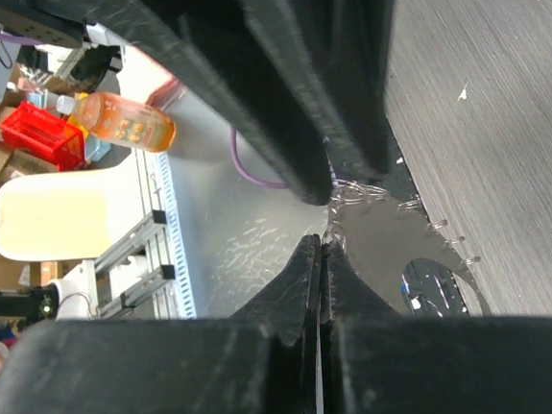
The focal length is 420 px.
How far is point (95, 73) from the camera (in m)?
1.36
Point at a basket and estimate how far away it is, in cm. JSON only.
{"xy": [36, 132], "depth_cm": 260.3}
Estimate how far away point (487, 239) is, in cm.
45.7
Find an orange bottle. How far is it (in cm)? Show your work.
Location: (130, 124)
Edges: (108, 142), (122, 98)
Span in pixels = sqrt((122 - 108)^2 + (142 - 98)^2) = 46 px
Physical span ≈ 8.6 cm
Distance from the camera = focal length * physical span / span in pixels = 420 * 8.6 / 46 = 78.5 cm
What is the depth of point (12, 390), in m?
0.03
